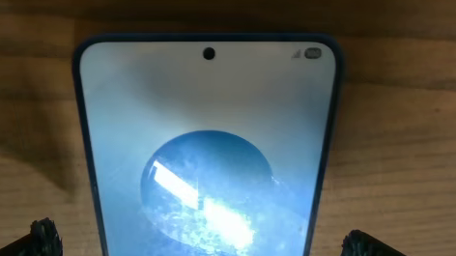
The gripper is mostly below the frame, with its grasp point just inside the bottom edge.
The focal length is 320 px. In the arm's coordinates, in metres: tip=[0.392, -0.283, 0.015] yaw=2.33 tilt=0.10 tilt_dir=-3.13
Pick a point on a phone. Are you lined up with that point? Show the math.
Phone: pixel (208, 158)
Spot straight below the gripper: (195, 226)
Error right in the image ~ 0.004 m
Error up in the image ~ 0.024 m
Image right, in the arm's axes = (cos(yaw), sin(yaw)) = (cos(2.33), sin(2.33)) = (-0.688, 0.725)
Image up, in the arm's axes = (-sin(yaw), cos(yaw)) = (-0.725, -0.688)
Move = error right * image right + error up * image up = 0.004 * (-0.688, 0.725) + 0.024 * (-0.725, -0.688) = (-0.020, -0.014) m
Target = tip + move = (0.392, -0.283) + (-0.020, -0.014) = (0.372, -0.297) m
Distance to move = sqrt((-0.020)**2 + (-0.014)**2) = 0.024 m
Lined up (within 0.02 m)? 0.024 >= 0.02, so no
